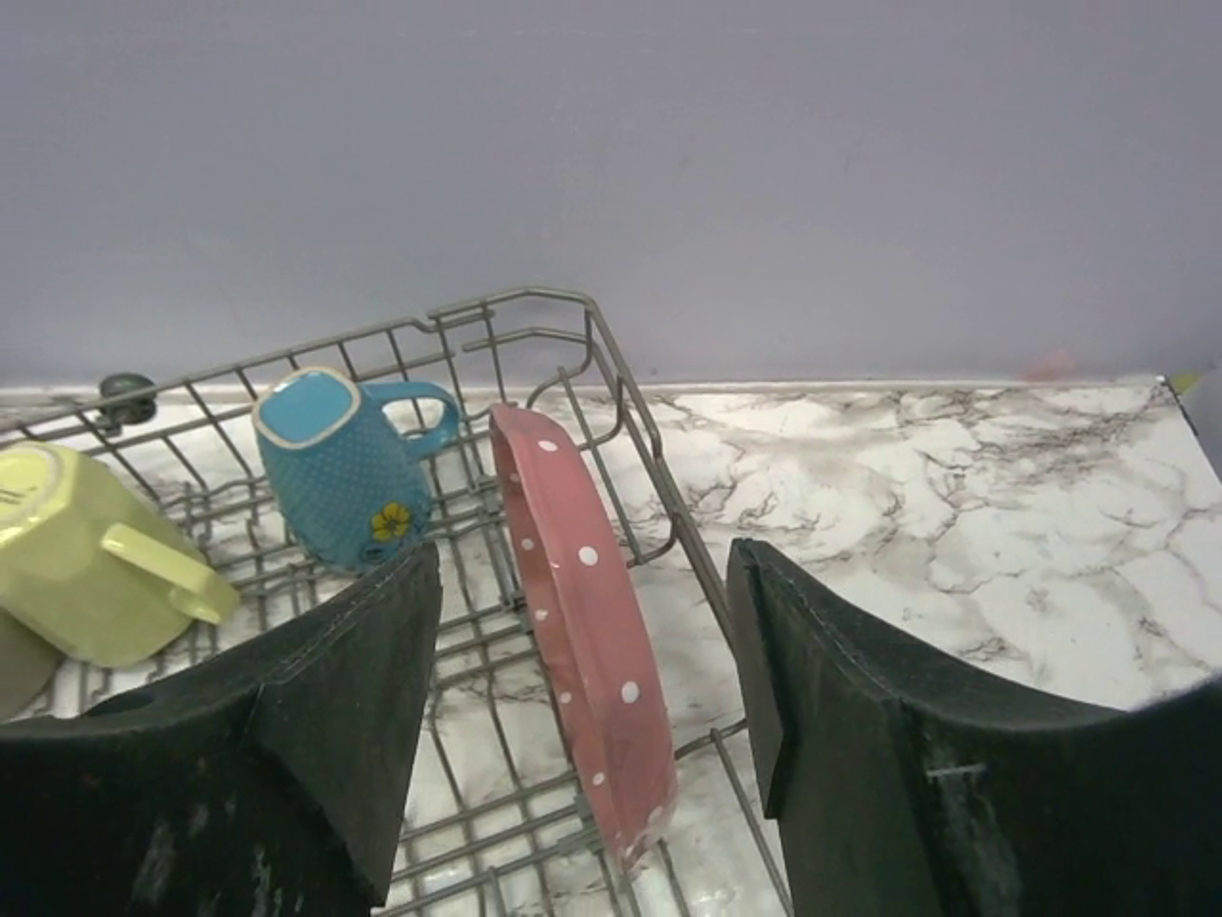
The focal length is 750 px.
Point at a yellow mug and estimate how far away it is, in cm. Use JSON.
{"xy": [104, 577], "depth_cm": 36.1}
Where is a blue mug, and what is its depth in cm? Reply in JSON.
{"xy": [346, 476], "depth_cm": 38.2}
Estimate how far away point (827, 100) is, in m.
0.369
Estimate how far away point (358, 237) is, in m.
0.438
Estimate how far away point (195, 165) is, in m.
0.397
